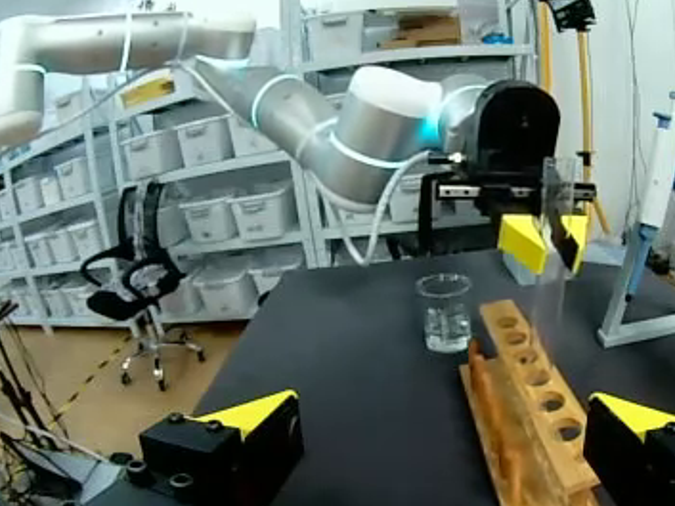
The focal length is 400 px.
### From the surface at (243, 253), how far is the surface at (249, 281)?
0.33 metres.

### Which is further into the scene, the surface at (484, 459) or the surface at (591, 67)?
The surface at (591, 67).

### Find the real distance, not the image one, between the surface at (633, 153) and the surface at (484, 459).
2.60 metres.

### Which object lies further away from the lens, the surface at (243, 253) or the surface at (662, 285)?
The surface at (243, 253).

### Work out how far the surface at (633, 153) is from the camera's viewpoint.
2.02 metres.

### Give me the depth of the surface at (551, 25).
1.90 metres.

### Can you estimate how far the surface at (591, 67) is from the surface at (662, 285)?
2.14 metres.

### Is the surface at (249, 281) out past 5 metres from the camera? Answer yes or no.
No.

